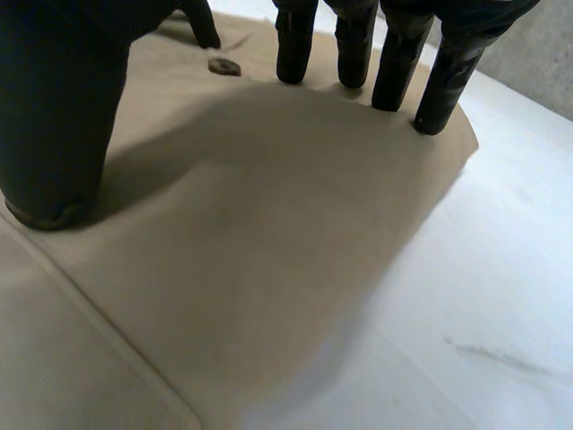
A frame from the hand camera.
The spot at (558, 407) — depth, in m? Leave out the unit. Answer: 0.137
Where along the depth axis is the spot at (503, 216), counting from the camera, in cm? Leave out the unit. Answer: 23.0
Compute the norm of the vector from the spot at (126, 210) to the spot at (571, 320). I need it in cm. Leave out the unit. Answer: 21.7
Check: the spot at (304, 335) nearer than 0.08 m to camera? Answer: nope
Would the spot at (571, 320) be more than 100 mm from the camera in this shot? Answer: yep
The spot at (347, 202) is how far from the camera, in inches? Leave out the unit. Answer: 6.9
